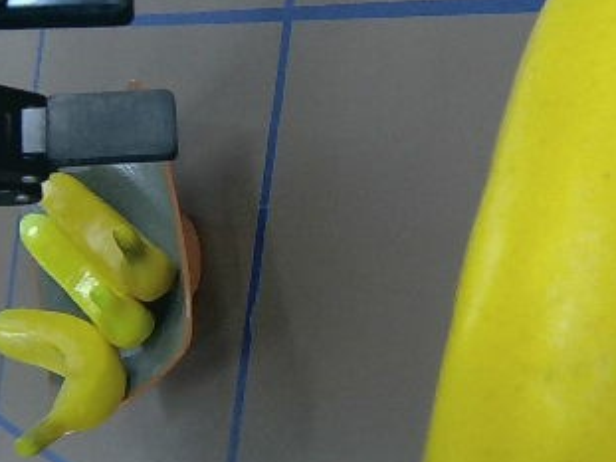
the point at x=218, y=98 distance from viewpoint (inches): 27.9
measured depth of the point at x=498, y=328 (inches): 5.5
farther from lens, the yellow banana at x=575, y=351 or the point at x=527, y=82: point at x=527, y=82
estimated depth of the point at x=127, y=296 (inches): 26.1
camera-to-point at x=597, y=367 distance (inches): 5.2
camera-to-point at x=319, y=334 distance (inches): 23.8
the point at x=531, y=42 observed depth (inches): 6.9
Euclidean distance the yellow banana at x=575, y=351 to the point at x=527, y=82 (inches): 2.2
